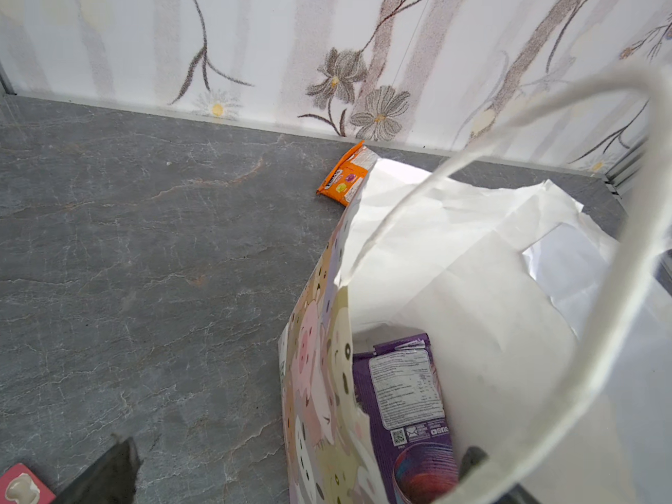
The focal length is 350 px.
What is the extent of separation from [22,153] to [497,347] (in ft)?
1.88

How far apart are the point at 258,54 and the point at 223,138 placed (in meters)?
0.13

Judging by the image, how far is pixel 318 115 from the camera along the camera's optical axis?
617 mm

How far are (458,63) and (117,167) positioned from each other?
0.55m

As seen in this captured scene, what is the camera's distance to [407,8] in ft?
1.71

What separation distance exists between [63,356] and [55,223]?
156 millimetres

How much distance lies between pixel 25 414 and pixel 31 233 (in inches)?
7.50

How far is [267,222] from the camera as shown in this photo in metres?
0.47

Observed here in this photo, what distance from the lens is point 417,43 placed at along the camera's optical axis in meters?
0.56

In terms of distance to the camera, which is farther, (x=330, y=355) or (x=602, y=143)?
(x=602, y=143)

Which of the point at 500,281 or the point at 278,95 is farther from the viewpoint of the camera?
the point at 278,95

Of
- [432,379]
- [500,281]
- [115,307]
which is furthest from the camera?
[115,307]

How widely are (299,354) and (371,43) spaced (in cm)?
49.4

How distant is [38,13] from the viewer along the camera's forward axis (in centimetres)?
41.5

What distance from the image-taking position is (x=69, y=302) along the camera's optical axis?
1.096 ft

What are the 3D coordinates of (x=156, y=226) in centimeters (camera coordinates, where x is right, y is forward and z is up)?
(-22.7, 41.3, 3.0)

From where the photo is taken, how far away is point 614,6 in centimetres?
58.4

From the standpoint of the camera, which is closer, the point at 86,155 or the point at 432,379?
the point at 432,379

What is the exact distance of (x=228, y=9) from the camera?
1.530ft

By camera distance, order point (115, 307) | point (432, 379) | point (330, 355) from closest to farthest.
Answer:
point (330, 355), point (432, 379), point (115, 307)

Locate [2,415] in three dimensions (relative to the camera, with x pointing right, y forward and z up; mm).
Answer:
(-295, 269, -136)

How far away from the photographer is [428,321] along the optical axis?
328 mm

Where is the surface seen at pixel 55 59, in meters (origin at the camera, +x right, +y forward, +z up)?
(-0.402, 0.459, 0.257)
